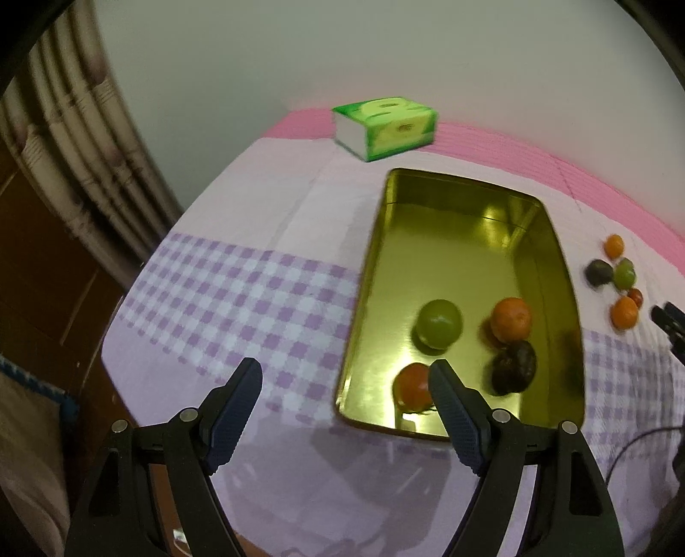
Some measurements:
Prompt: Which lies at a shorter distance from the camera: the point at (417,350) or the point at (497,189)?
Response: point at (417,350)

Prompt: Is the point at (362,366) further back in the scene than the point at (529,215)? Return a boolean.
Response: false

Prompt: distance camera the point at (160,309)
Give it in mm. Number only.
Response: 234

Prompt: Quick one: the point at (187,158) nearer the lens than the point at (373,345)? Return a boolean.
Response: false

